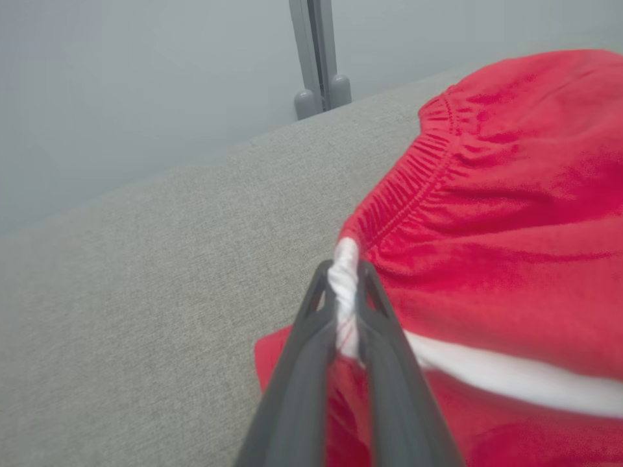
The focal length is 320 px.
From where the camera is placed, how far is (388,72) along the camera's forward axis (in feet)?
2.056

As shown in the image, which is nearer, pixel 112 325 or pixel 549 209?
pixel 549 209

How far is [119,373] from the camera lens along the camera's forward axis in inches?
6.62

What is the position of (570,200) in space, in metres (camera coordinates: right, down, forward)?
(0.129, -0.017, 0.145)

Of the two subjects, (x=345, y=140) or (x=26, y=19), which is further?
(x=26, y=19)

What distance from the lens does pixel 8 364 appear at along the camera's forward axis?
0.185m

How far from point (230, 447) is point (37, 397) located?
0.347 feet

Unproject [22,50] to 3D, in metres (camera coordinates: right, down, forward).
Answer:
(-0.342, -0.218, 0.396)

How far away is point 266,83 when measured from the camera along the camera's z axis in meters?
0.544

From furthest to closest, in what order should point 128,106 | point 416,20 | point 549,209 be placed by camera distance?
point 416,20, point 128,106, point 549,209

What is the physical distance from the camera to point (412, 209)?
0.554ft

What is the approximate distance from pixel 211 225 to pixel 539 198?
0.652 ft

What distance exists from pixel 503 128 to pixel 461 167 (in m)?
0.043

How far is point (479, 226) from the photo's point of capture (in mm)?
159

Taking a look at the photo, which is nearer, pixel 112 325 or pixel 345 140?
pixel 112 325

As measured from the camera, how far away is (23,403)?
16.8cm

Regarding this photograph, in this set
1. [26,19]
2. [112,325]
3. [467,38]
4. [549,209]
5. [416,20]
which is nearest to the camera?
[549,209]

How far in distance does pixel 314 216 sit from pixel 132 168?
0.458 m

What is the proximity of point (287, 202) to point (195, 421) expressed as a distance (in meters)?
0.135

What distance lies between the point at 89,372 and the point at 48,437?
1.18 inches

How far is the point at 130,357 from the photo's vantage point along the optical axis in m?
0.173

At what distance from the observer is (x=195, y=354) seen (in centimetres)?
16.6

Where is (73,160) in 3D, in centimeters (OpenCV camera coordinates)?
(-35.2, -10.9, 50.9)
